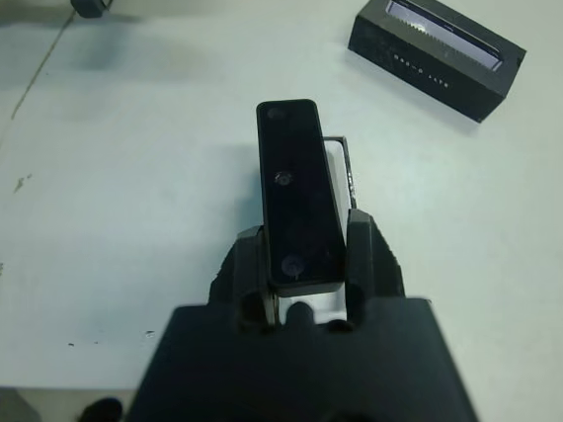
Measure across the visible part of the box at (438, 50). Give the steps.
True span ~ 11.0 cm
Endpoints: (363, 9), (508, 89)
Span in the image = sqrt((508 - 363)**2 + (89 - 9)**2) = 166 px
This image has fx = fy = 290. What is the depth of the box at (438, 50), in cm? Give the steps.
Depth = focal length * true span / span in the image = 290 * 11.0 / 166 = 19.2 cm
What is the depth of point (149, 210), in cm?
16.6
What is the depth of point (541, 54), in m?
0.239
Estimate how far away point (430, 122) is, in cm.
20.6
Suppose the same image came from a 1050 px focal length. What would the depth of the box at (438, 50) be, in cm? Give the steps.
Depth = focal length * true span / span in the image = 1050 * 11.0 / 166 = 69.6 cm
